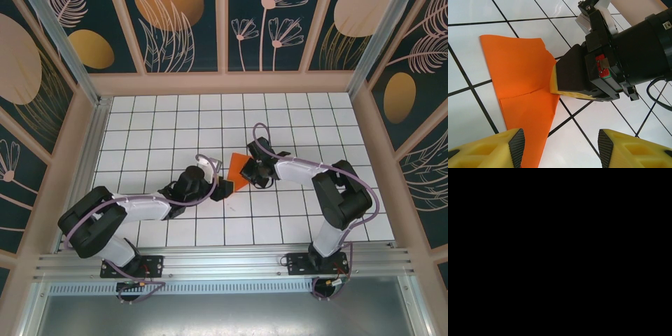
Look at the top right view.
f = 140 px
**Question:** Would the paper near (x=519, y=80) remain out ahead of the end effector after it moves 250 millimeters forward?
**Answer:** No.

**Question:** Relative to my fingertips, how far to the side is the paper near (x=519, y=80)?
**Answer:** 59 millimeters to the left, roughly.

